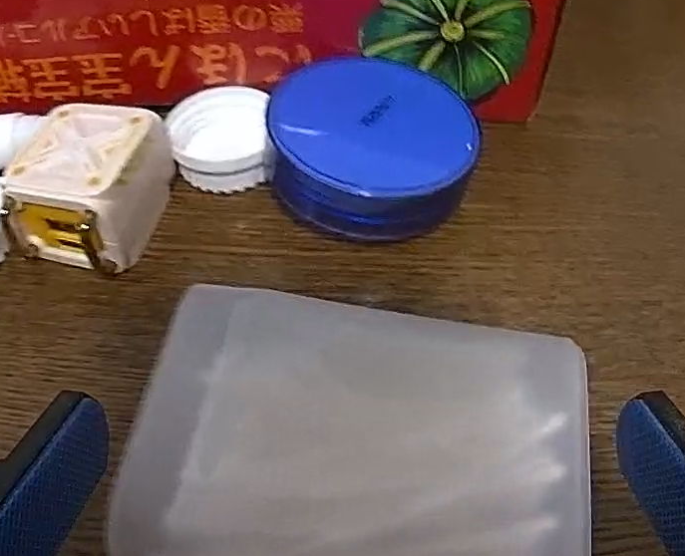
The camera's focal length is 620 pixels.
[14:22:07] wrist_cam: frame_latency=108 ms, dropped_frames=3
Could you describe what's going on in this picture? A frosted, translucent plastic case lies on a brown wood-grain surface between two dark blue gripper fingers. Behind it are a pale cube-shaped object, a white ribbed cap and a round blue container. A red box with upside-down Japanese writing and a green plant picture stands at the back.
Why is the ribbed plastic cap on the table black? It's white, not black.
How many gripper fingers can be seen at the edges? Two
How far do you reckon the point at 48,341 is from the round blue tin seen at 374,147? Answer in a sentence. The point at 48,341 and the round blue tin seen at 374,147 are 109 mm apart.
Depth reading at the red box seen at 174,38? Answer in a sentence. The estimated depth of the red box seen at 174,38 from the camera is 192 mm.
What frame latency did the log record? 108 ms
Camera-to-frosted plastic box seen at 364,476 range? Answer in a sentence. From the viewpoint of this photo, the frosted plastic box seen at 364,476 is 103 mm away.
